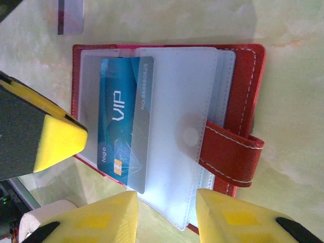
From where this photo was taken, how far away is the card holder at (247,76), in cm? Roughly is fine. 9 centimetres.
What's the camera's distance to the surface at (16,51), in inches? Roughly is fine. 11 inches.
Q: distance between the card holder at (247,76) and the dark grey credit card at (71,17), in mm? 178 millimetres.
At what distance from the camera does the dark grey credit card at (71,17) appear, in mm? 186 millimetres.
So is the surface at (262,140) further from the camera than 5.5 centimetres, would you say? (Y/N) Y.
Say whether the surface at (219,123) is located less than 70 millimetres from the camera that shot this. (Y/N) N.
